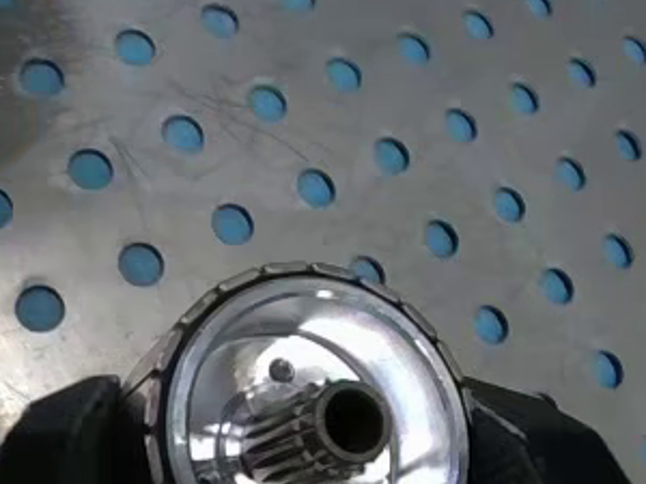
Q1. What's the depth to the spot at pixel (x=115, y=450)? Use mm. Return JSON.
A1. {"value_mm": 97}

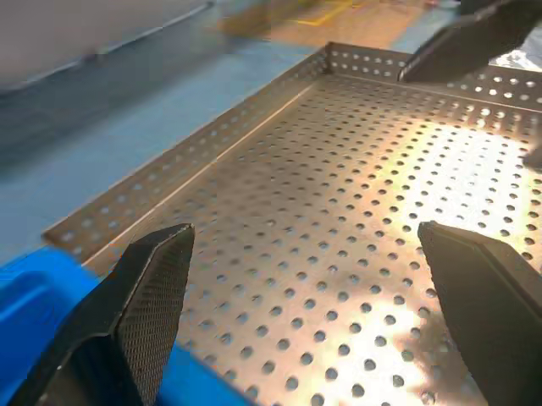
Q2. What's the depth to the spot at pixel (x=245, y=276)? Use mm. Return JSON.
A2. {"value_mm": 225}

